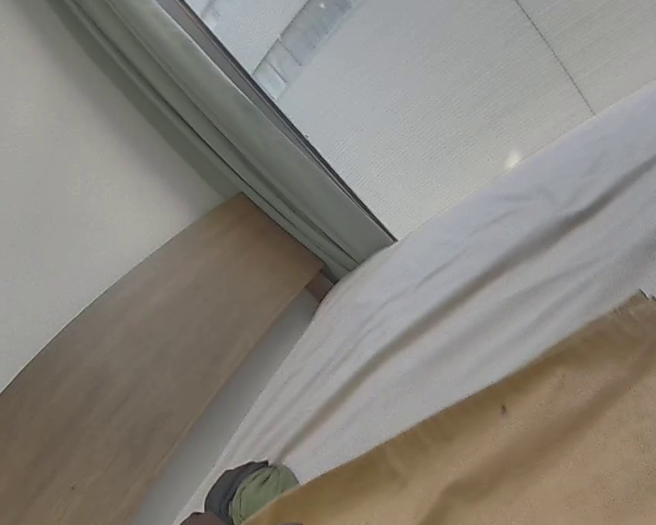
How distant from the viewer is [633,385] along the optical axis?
0.595ft

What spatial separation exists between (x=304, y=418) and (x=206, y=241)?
816 millimetres

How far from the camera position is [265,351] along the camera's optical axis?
127.0 centimetres

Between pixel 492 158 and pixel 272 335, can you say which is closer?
pixel 492 158

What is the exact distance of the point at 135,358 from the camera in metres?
1.026

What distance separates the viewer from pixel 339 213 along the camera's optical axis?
1342 millimetres

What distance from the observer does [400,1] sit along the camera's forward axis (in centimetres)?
105.3

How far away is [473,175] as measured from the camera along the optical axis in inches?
45.91

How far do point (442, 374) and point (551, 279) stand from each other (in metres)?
0.153

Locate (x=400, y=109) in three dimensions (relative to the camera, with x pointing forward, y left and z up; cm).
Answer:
(119.6, -19.4, 46.1)

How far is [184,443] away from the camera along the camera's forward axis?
39.19 inches

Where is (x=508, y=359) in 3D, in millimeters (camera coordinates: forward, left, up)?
(322, -155, -85)

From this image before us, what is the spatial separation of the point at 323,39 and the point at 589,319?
4.013ft

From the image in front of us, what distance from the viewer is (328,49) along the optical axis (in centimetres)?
122.7

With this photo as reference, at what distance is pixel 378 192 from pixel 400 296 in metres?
0.678

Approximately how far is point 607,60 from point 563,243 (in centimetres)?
78.8

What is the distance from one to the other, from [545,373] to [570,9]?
1.034m

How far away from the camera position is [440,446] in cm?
27.1

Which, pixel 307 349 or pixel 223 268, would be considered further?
pixel 223 268

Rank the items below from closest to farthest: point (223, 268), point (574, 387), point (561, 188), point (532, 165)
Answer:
1. point (574, 387)
2. point (561, 188)
3. point (532, 165)
4. point (223, 268)

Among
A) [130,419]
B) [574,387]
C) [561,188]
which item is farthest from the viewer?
[130,419]

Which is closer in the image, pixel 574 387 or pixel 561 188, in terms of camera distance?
pixel 574 387

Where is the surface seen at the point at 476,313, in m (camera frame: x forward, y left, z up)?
(0.442, -0.168, -0.057)
